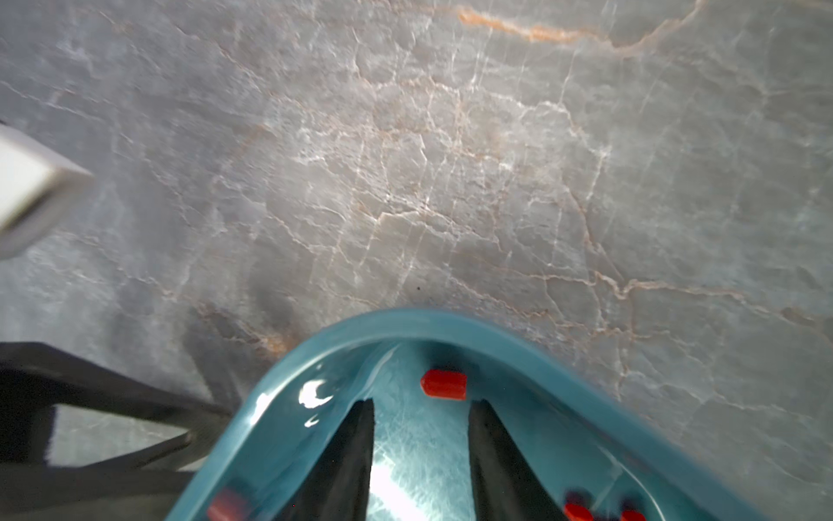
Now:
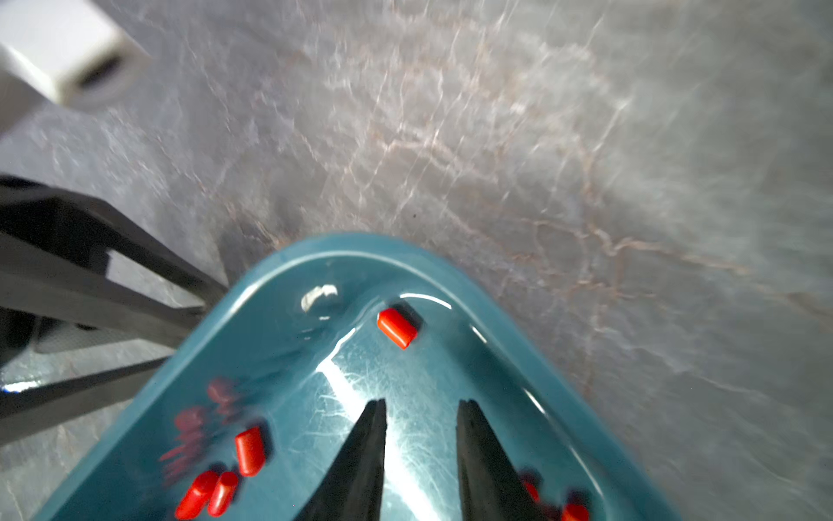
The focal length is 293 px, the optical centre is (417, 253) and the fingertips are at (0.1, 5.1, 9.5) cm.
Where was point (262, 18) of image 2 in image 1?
[210, 95]
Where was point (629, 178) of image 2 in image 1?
[623, 222]
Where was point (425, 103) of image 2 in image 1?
[410, 169]
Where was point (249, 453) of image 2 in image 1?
out of view
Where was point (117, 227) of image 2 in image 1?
[65, 375]
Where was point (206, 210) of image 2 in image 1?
[171, 316]
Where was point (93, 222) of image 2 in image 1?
[31, 379]
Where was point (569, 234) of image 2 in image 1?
[578, 284]
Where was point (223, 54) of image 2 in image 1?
[167, 137]
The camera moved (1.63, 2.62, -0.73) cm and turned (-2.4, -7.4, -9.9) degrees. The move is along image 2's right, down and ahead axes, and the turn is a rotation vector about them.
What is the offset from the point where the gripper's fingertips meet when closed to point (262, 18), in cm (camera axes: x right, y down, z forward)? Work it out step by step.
Match in image 1: (210, 95)
Lens distortion: small, but non-square pixels can throw off triangulation
Depth by eye ≈ 16.8 cm
Right of the camera ≈ -9.0 cm
Down from the camera ≈ -12.7 cm
From the fingertips = (right, down, depth) − fingertips = (-9.0, -12.7, 16.8) − (0.1, 5.1, 9.5) = (-9.1, -17.8, 7.3) cm
Would the fingertips close on that exact spot? no
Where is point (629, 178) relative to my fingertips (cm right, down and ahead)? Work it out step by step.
Match in image 1: (623, 222)
Lens distortion: small
With the camera's turn undone = (623, 222) rotated by (2.4, 7.4, 9.9) degrees = (690, 249)
Shift in y = 249 − 178 = 71 px
Pixels from centre = 249 − 253 = -4 px
Depth = (focal length × move down − pixels from centre × move ahead) / shift = (293 × 2.62 − (-4) × (-0.73)) / 71 = (767.66 − 2.92) / 71 = 764.74 / 71 = 10.8 cm
Right of the camera ≈ 7.8 cm
Down from the camera ≈ -2.6 cm
From the fingertips = (right, down, depth) − fingertips = (7.8, -2.6, 10.8) − (0.1, 5.1, 9.5) = (7.7, -7.7, 1.3) cm
Would the fingertips close on that exact spot? no
